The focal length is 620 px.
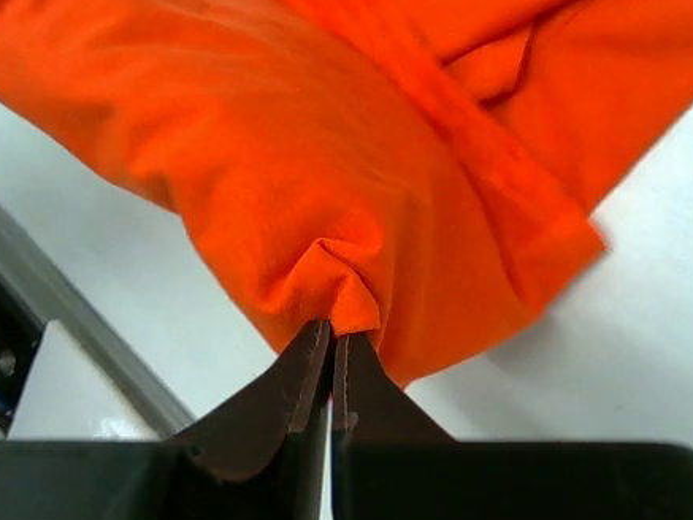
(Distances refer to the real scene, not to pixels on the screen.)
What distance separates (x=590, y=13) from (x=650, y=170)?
6.9 cm

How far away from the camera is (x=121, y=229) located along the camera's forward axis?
42.2 centimetres

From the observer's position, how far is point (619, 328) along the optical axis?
0.813ft

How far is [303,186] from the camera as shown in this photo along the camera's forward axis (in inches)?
6.49

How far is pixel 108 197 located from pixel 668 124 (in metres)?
0.34

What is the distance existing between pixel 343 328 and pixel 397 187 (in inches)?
2.37

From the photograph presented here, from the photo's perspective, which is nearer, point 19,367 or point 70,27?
point 70,27

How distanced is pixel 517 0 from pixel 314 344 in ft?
0.66

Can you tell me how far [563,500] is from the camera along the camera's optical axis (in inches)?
1.28

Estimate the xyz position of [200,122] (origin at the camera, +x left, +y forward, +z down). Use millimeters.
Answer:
(40, 172, -38)

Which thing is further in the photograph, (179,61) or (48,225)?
(48,225)

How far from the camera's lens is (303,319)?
153 mm

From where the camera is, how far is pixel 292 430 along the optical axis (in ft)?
0.28

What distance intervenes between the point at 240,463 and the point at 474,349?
6.86 inches

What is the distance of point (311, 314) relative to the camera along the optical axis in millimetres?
153

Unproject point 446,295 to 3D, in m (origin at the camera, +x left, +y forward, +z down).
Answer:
(-0.035, 0.217, 0.013)

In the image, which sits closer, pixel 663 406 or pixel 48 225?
pixel 663 406

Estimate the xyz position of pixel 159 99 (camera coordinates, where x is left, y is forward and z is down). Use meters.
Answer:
(0.053, 0.176, -0.045)

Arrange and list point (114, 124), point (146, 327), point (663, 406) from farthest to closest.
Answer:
point (146, 327), point (663, 406), point (114, 124)

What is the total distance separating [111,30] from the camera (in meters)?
0.19

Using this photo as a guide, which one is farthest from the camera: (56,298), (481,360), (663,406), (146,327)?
(56,298)

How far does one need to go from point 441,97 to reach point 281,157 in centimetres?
13.8

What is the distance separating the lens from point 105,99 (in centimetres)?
17.7
